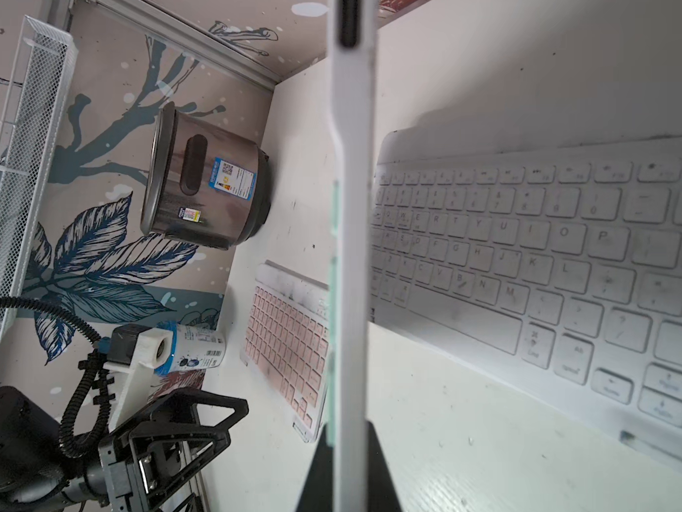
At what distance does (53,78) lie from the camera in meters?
0.527

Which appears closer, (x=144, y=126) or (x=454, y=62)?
(x=454, y=62)

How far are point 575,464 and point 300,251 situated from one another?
0.353 meters

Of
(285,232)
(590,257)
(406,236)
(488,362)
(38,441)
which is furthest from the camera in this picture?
(285,232)

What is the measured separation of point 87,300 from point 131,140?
0.297 m

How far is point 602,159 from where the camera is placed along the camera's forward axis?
0.162 metres

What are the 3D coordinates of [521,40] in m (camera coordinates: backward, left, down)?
(-0.233, -0.129, -0.144)

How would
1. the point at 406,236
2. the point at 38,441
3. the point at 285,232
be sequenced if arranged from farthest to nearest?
the point at 285,232
the point at 38,441
the point at 406,236

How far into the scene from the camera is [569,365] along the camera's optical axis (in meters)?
0.158

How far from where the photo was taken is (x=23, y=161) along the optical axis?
533 millimetres

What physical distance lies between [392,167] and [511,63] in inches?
4.36

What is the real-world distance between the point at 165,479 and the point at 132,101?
0.597 metres

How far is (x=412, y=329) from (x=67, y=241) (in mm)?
670

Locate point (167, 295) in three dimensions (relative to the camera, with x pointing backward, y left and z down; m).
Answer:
(-0.717, 0.368, 0.078)

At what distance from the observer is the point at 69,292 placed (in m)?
0.634

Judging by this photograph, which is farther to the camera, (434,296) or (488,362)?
(434,296)

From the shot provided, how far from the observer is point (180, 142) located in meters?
0.480

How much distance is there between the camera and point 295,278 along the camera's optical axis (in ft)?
1.468

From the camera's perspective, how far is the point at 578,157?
6.71 inches

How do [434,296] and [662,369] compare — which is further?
[434,296]

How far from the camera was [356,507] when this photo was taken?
0.203 feet

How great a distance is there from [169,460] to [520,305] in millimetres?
311

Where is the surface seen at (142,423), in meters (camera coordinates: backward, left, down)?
(-0.303, 0.176, 0.138)
